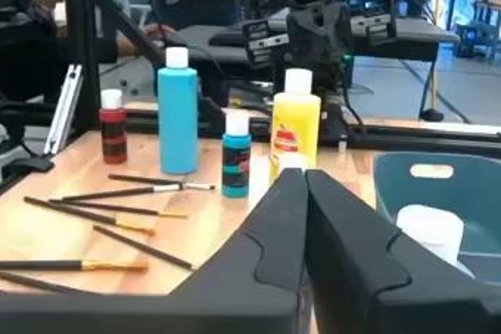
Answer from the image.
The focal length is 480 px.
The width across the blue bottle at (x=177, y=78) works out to 4.6 centimeters.
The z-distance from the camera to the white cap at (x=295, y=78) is 49.8 centimeters.
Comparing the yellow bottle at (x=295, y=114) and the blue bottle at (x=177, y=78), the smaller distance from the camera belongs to the yellow bottle.
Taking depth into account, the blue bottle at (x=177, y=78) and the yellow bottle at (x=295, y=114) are 17.8 centimeters apart.
